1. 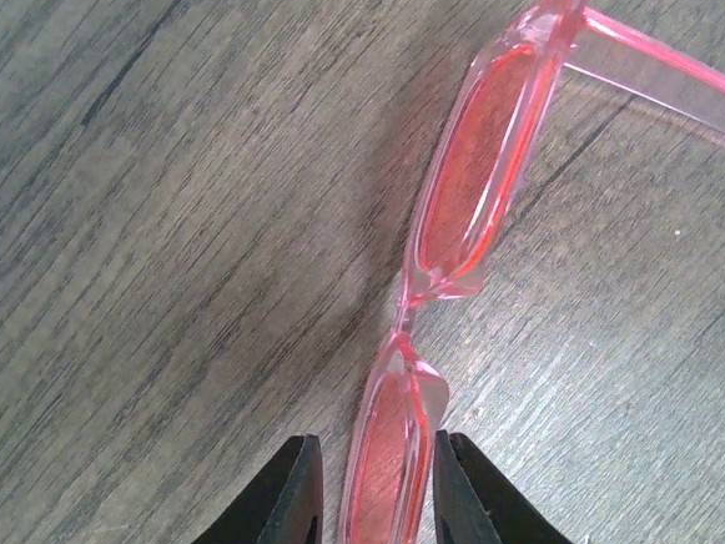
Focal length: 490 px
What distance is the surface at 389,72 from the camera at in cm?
12.8 cm.
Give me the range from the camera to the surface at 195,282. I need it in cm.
13.0 cm.
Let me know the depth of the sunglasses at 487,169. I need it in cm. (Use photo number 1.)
12.9 cm.
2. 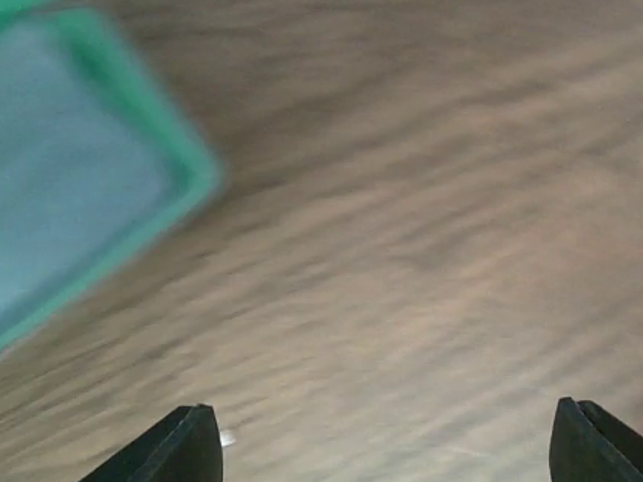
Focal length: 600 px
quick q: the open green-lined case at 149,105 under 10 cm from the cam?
No.
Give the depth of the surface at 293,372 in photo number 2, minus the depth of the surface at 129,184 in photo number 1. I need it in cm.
6.1 cm.
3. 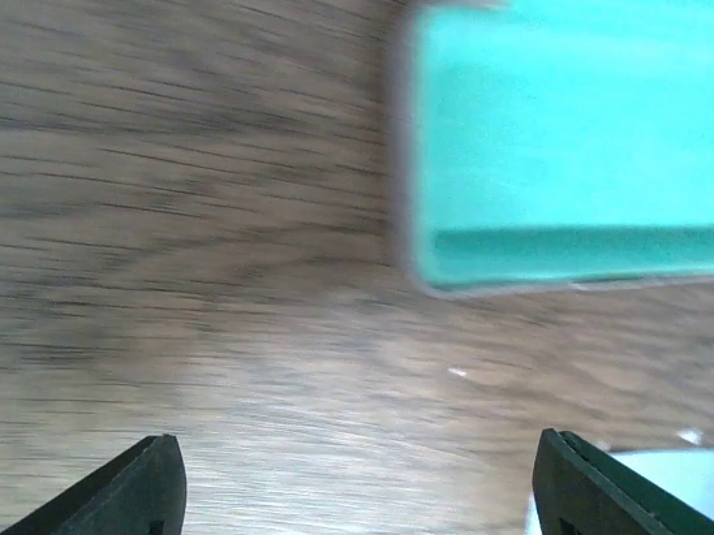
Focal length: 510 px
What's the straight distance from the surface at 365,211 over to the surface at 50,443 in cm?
9.2 cm.
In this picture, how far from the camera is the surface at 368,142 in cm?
12.7 cm.
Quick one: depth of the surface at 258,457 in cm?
12.9 cm.
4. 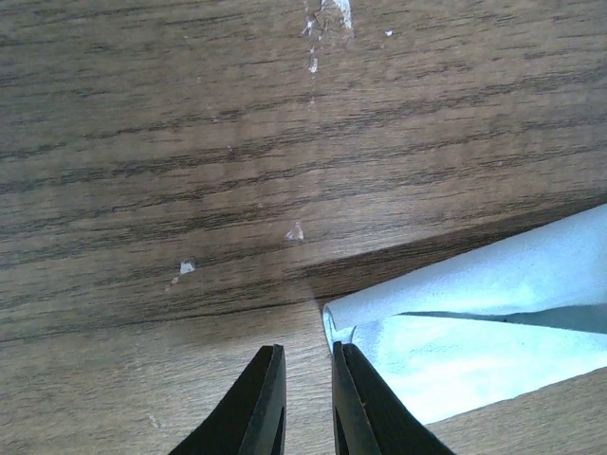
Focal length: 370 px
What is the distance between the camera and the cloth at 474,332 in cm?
12.6 cm.
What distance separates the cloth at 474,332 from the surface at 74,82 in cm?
14.1 cm.
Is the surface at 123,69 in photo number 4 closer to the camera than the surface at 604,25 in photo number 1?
Yes.
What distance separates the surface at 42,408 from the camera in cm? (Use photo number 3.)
11.4 cm.
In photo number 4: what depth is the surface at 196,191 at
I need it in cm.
10.5 cm.
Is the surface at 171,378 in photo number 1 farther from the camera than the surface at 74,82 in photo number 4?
Yes.
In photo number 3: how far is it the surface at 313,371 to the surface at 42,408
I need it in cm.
6.2 cm.
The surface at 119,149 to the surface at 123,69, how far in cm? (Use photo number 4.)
2.0 cm.
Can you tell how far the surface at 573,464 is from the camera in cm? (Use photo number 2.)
8.2 cm.
